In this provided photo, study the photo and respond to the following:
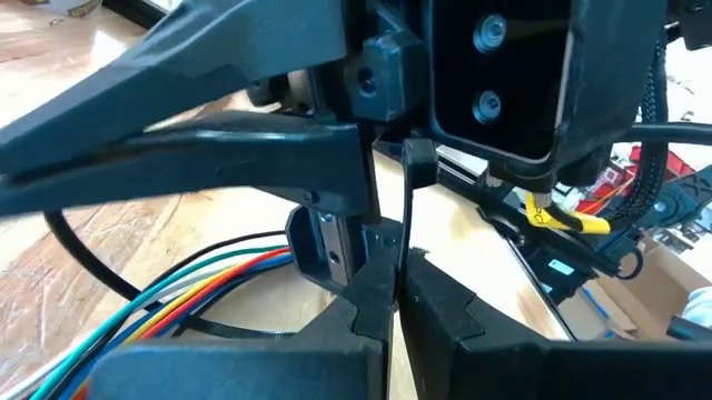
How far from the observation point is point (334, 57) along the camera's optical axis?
8.9cm

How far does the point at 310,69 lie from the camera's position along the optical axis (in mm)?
111

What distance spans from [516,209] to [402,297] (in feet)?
1.455

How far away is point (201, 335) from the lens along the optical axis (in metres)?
0.132

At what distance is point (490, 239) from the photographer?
39.4 centimetres

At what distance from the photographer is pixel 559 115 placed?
8.4 cm

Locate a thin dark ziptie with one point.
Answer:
(406, 222)

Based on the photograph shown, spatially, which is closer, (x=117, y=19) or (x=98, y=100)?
(x=98, y=100)

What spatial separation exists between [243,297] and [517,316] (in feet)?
0.727

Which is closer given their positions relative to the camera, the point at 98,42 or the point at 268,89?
the point at 268,89

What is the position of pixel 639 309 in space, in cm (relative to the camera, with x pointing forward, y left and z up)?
(242.7, -191.1, -72.7)

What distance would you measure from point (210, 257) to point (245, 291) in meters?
0.023

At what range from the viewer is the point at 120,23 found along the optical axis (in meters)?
0.321

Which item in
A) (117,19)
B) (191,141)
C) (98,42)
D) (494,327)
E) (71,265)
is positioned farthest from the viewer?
(117,19)

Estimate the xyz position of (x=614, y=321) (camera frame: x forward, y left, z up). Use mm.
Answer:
(2340, -1681, -780)

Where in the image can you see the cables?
[190, 291]

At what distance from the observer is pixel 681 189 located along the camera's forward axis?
480 mm

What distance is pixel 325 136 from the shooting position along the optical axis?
0.098m

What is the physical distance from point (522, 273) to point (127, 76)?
14.73 inches
